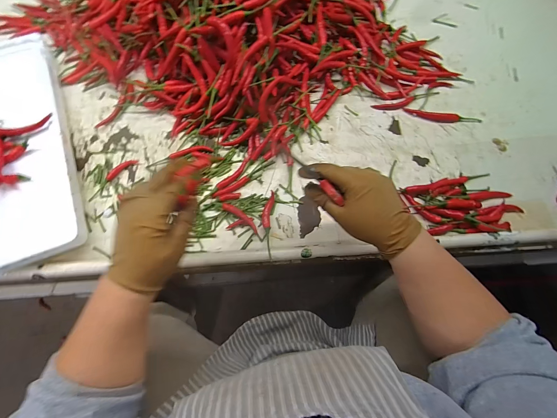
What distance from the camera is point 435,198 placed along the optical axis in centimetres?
46.3

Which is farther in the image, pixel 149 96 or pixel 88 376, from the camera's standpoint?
pixel 149 96

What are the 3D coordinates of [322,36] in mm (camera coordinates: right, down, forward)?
(79, -313, 493)

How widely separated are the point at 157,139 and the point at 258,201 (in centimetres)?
21.4

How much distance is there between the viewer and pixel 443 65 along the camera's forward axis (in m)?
0.577

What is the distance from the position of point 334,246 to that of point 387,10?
0.564 metres

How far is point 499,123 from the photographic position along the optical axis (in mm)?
540

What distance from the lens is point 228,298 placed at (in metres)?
1.163

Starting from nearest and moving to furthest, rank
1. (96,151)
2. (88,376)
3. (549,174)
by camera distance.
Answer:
(88,376) → (96,151) → (549,174)

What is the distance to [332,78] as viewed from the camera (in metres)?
0.528

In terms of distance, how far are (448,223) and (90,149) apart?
61.6 cm

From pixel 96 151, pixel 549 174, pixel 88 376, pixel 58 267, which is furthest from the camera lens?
pixel 549 174

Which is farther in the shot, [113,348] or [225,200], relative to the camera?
[225,200]

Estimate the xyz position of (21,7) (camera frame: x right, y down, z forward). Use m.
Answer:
(-0.528, -0.415, 0.560)

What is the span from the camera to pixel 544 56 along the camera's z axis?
556 millimetres

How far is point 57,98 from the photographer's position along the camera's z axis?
0.467 m

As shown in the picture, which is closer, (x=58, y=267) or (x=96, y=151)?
(x=58, y=267)

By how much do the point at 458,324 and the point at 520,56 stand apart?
0.650 meters

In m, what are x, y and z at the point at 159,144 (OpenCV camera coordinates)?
(-0.208, -0.113, 0.475)

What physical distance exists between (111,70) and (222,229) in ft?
1.151

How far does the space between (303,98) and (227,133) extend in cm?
15.0

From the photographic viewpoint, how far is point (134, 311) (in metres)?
0.269

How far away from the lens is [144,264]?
0.258m
